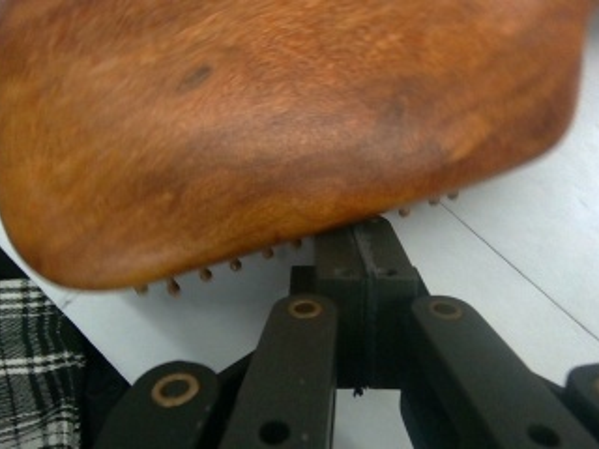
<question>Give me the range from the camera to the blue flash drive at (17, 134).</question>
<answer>Not visible.</answer>
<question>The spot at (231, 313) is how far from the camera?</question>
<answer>13.0 cm.</answer>
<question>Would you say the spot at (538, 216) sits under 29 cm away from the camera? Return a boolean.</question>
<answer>True</answer>
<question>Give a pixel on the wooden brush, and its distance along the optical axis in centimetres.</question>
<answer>(272, 131), 7.9 cm</answer>
